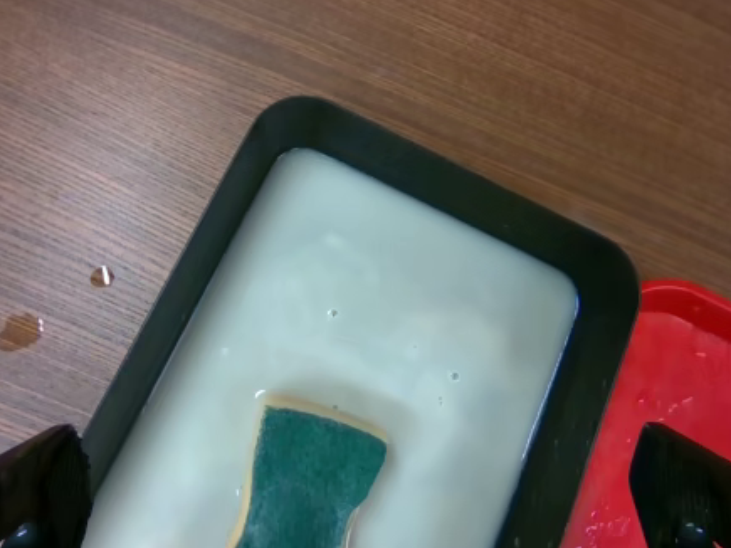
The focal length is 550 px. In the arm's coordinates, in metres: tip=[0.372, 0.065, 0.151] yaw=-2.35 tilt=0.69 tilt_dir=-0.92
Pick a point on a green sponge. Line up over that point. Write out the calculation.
Green sponge: pixel (320, 451)
Spot straight below the gripper: (316, 412)
Gap right in the image: about 0.002 m
Gap up in the image: about -0.018 m
Image right, in the arm's axes = (cos(yaw), sin(yaw)) = (cos(-2.35), sin(-2.35)) = (-0.703, -0.711)
Image up, in the arm's axes = (-sin(yaw), cos(yaw)) = (0.711, -0.703)
Move = gap right * image right + gap up * image up = 0.002 * (-0.703, -0.711) + (-0.018) * (0.711, -0.703) = (-0.014, 0.011) m
Target = tip + move = (0.372, 0.065) + (-0.014, 0.011) = (0.358, 0.076) m
Distance to move = sqrt((-0.014)^2 + 0.011^2) = 0.018 m
Lined up before the move (within 0.02 m)? 0.018 < 0.02, so yes
